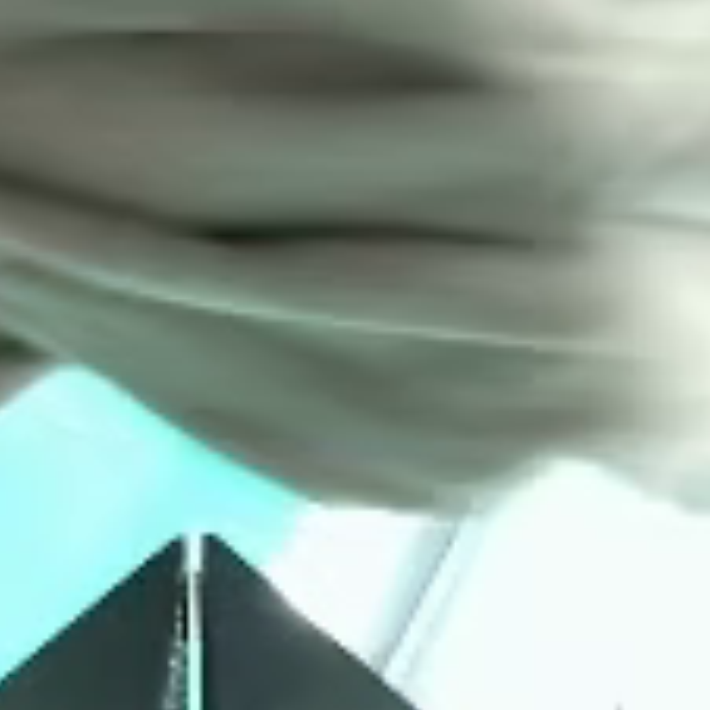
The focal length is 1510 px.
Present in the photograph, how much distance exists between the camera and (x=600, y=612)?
954mm

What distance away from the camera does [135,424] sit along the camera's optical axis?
609 millimetres

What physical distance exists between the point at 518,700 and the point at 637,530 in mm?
221

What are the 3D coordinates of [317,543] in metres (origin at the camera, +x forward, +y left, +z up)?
(0.713, 0.018, -0.089)

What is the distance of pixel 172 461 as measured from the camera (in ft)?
2.06

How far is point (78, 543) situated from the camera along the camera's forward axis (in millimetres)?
570

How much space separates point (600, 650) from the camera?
0.91 metres

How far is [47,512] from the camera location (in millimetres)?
557

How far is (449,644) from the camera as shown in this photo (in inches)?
31.21

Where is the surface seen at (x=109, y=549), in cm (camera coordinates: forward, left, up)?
(58.4, 9.5, -7.6)

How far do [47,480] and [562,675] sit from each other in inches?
16.80

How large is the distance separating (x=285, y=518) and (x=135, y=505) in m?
0.11

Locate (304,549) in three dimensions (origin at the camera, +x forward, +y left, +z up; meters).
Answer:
(0.702, 0.023, -0.091)

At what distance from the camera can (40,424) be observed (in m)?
0.56

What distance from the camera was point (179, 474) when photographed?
0.63 m
